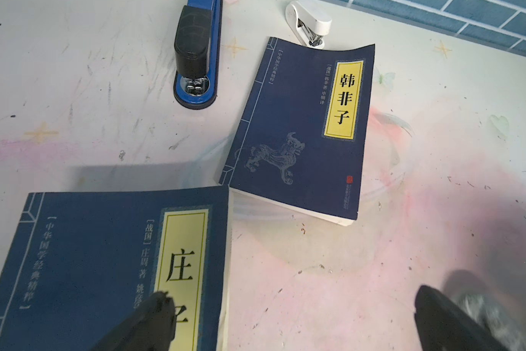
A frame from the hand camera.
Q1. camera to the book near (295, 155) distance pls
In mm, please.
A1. Depth: 254 millimetres.

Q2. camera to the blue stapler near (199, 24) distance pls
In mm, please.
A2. Depth: 226 millimetres.

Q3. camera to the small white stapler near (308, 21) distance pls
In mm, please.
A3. Depth: 303 millimetres.

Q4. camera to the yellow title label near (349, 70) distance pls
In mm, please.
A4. Depth: 288 millimetres.

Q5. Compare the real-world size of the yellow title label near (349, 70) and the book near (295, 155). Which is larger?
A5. The book.

